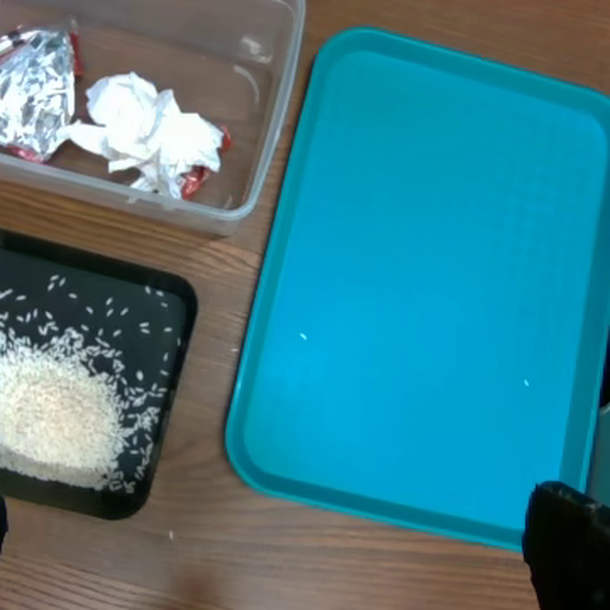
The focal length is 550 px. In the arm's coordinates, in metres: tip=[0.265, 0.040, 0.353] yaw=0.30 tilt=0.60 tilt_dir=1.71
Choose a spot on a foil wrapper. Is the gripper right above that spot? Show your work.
Foil wrapper: pixel (14, 82)
Where the gripper would land: (216, 407)
Error right in the image ≈ -0.168 m
Error up in the image ≈ 0.254 m
Image right, in the arm's axes = (cos(yaw), sin(yaw)) = (cos(0.30), sin(0.30)) = (0.955, 0.296)
Image up, in the arm's axes = (-sin(yaw), cos(yaw)) = (-0.296, 0.955)
Move = error right × image right + error up × image up = -0.168 × (0.955, 0.296) + 0.254 × (-0.296, 0.955) = (-0.236, 0.193) m
New position = tip + move = (0.265, 0.040) + (-0.236, 0.193) = (0.029, 0.233) m
Length of the move = √((-0.236)² + 0.193²) = 0.305 m
Lined up (within 0.02 m)? 0.305 ≥ 0.02, so no
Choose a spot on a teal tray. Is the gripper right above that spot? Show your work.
Teal tray: pixel (412, 405)
Where the gripper would land: (216, 407)
Error right in the image ≈ 0.165 m
Error up in the image ≈ 0.003 m
Image right, in the arm's axes = (cos(yaw), sin(yaw)) = (cos(0.30), sin(0.30)) = (0.955, 0.296)
Image up, in the arm's axes = (-sin(yaw), cos(yaw)) = (-0.296, 0.955)
Move = error right × image right + error up × image up = 0.165 × (0.955, 0.296) + 0.003 × (-0.296, 0.955) = (0.157, 0.052) m
New position = tip + move = (0.265, 0.040) + (0.157, 0.052) = (0.422, 0.092) m
Length of the move = √(0.157² + 0.052²) = 0.165 m
Lined up (within 0.02 m)? 0.165 ≥ 0.02, so no
